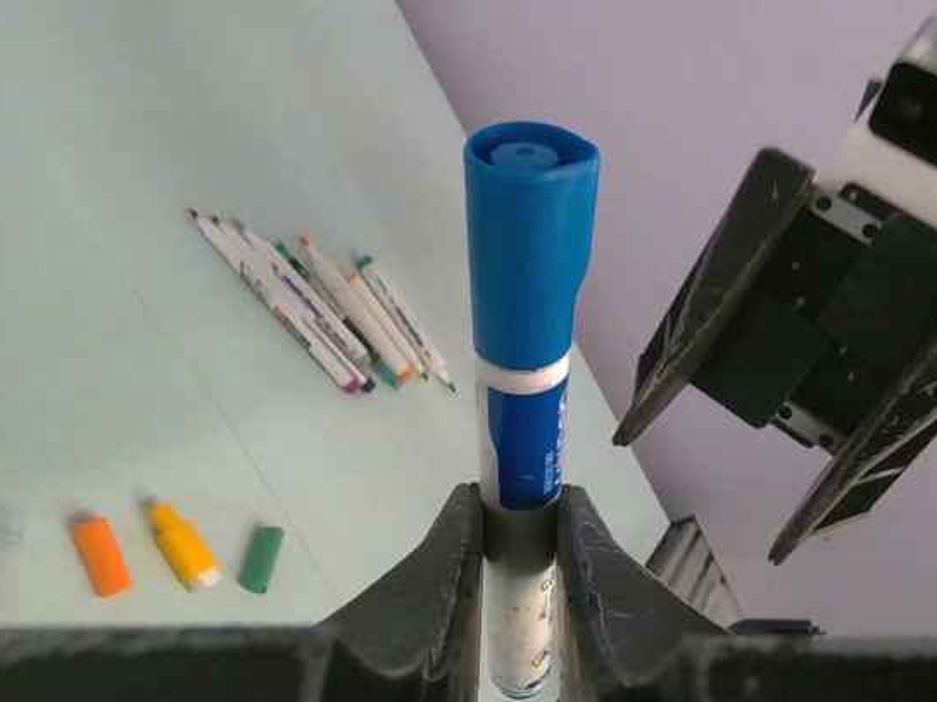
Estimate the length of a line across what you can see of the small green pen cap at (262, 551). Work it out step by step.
Physical size ≈ 3.1 cm
Edge pixels: (250, 591), (271, 527)
Size in the image = √((271 − 250)² + (591 − 527)²) = 67 px
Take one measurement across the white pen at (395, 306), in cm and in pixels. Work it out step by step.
Physical size ≈ 11.1 cm
Edge pixels: (362, 259), (455, 390)
Size in the image = √((455 − 362)² + (390 − 259)²) = 161 px
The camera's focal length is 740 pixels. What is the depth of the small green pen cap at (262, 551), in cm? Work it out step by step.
Depth = focal length × physical size / size in the image = 740 × 3.1 / 67 = 34.2 cm
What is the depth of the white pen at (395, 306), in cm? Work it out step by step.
Depth = focal length × physical size / size in the image = 740 × 11.1 / 161 = 51.0 cm
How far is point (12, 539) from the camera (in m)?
0.271
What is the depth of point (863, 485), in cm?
27.0
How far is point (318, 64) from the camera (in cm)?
56.9
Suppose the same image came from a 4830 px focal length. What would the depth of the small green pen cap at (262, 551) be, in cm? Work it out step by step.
Depth = focal length × physical size / size in the image = 4830 × 3.1 / 67 = 223.5 cm
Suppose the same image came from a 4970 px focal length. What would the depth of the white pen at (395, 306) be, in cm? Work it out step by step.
Depth = focal length × physical size / size in the image = 4970 × 11.1 / 161 = 342.7 cm
